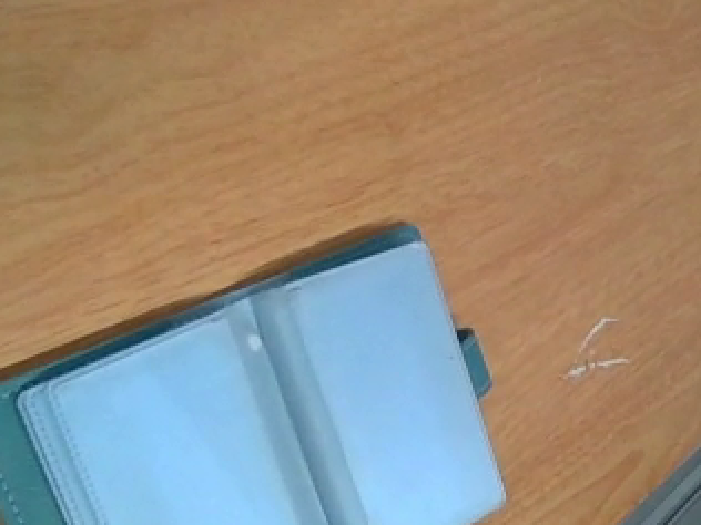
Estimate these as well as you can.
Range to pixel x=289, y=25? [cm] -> About 29cm
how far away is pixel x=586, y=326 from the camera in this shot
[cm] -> About 37cm
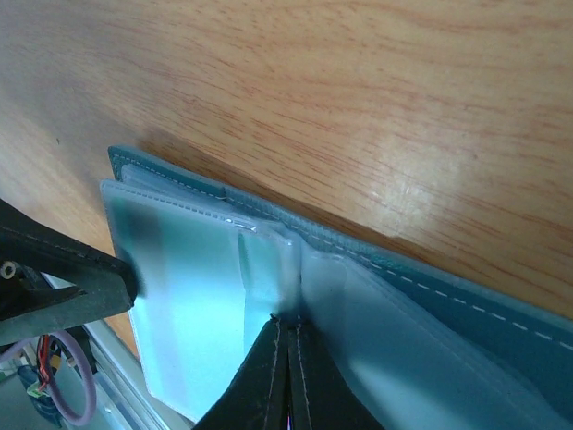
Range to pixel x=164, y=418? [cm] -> About 23cm
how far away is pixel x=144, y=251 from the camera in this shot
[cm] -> About 11cm
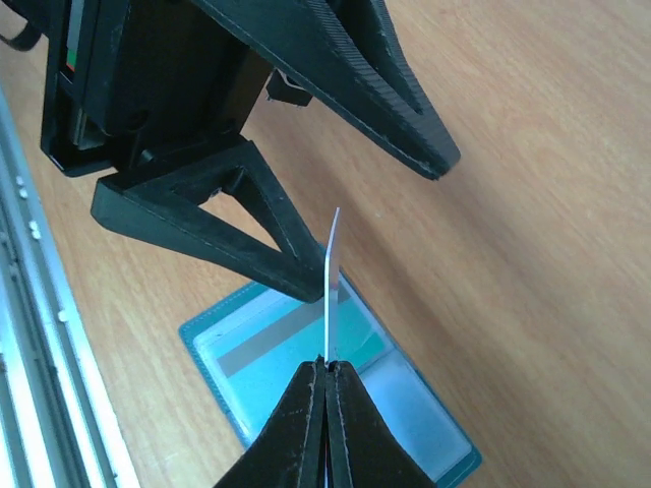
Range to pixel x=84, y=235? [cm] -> About 27cm
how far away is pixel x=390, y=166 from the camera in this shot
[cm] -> About 29cm
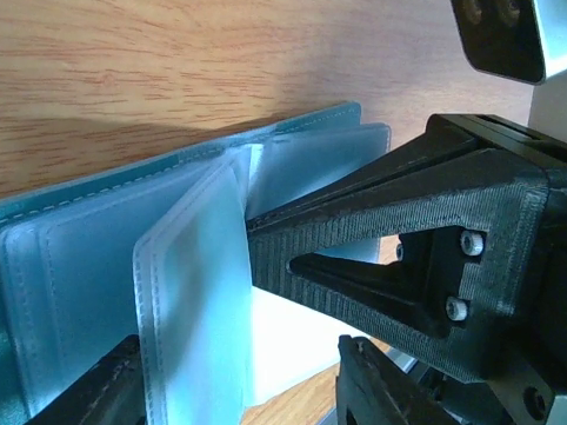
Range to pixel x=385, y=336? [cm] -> About 14cm
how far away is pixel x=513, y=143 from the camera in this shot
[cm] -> About 14cm
